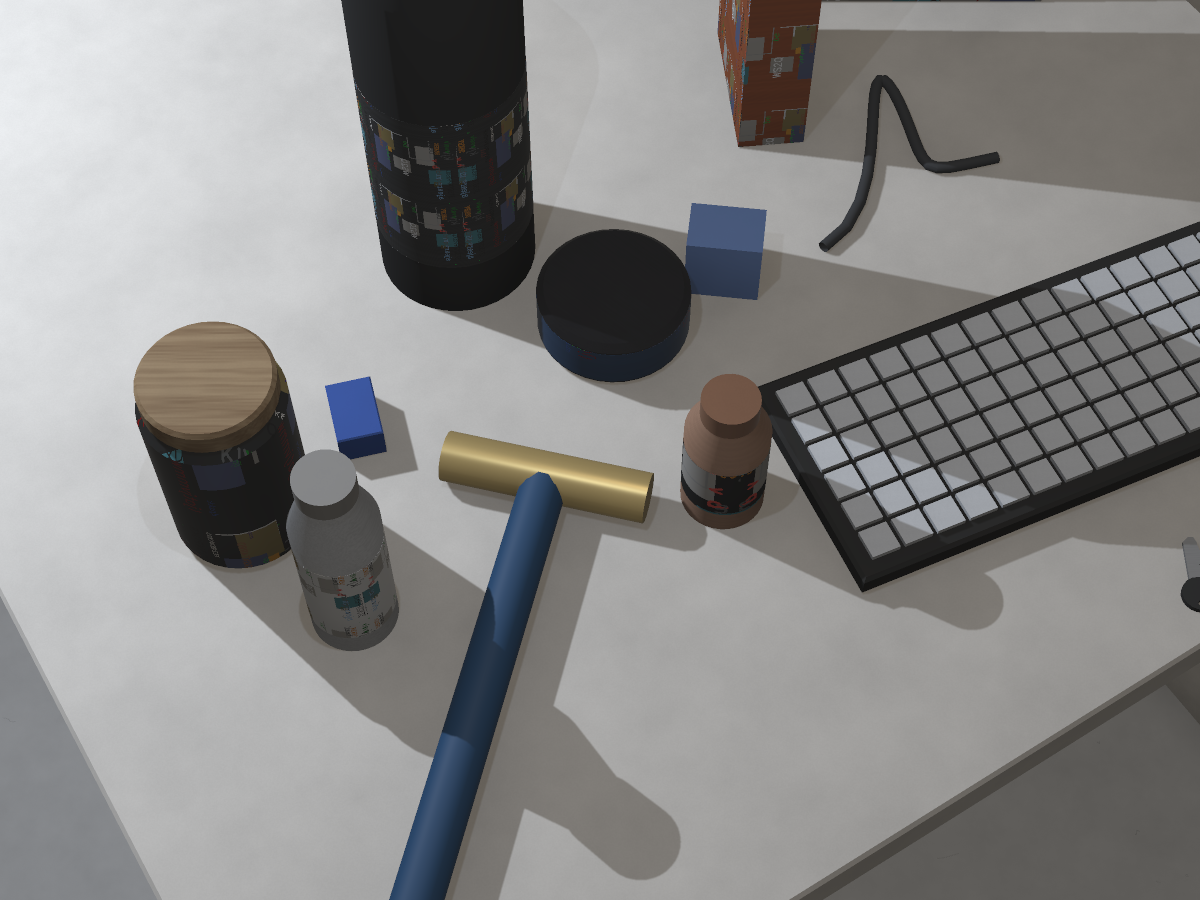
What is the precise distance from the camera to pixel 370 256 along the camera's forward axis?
1116mm

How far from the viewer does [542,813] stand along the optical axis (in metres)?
0.938

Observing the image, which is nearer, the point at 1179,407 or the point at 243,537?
the point at 243,537

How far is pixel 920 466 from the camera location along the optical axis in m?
1.021

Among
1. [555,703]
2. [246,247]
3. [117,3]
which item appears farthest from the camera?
[117,3]

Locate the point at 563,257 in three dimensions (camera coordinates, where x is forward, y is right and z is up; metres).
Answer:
(1.072, -0.020, 0.106)

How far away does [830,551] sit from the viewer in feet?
3.325

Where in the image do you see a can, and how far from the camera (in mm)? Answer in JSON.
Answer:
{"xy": [613, 305], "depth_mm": 1054}

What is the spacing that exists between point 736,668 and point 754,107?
344 millimetres

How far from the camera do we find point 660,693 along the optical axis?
3.186 feet

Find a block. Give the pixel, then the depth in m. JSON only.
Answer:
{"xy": [356, 418], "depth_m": 1.034}

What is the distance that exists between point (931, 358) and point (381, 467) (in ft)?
0.993

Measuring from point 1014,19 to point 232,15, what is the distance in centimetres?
48.8

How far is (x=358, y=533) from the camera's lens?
902 millimetres

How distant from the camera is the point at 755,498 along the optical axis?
1.006 m

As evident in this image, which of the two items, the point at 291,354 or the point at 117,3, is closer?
the point at 291,354

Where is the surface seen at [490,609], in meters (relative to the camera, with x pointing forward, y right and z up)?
(0.969, -0.054, -0.079)

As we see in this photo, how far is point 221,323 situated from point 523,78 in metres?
0.198

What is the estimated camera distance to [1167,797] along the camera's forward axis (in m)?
1.917
